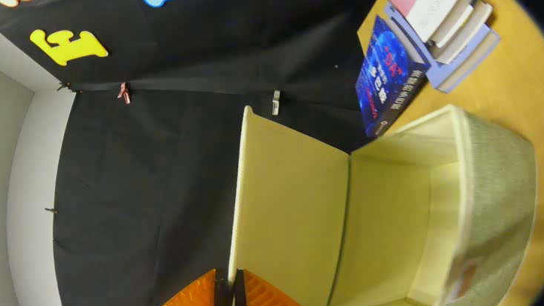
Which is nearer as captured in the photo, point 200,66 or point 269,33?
point 269,33

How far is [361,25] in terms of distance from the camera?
59.7 cm

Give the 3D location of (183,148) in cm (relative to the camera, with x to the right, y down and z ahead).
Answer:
(-37.6, -2.5, 99.5)

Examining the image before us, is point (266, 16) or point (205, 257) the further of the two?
point (205, 257)

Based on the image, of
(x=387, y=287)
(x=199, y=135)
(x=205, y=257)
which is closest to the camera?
(x=387, y=287)

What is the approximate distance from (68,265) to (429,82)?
1644 millimetres

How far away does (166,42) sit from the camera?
75.8 centimetres

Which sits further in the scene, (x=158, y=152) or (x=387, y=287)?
(x=158, y=152)

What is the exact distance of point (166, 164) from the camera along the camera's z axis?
98.2cm

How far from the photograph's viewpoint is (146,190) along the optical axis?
954 mm

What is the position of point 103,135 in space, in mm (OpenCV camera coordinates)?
(-857, -123, 1043)

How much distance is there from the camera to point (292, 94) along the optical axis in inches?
38.43

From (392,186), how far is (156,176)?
94.5cm

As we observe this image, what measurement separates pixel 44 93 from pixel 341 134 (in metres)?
2.24

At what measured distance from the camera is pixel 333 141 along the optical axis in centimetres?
94.3

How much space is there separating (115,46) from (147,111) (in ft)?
1.34

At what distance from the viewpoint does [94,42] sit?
690 millimetres

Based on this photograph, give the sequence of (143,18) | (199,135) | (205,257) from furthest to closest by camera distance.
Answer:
1. (199,135)
2. (205,257)
3. (143,18)

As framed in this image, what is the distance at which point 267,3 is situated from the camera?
57.4 cm

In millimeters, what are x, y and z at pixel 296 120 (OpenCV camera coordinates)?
(101, -148, 978)

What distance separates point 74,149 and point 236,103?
3.118 ft

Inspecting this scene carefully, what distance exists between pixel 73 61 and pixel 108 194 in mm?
787

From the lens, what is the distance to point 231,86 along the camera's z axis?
1006 mm
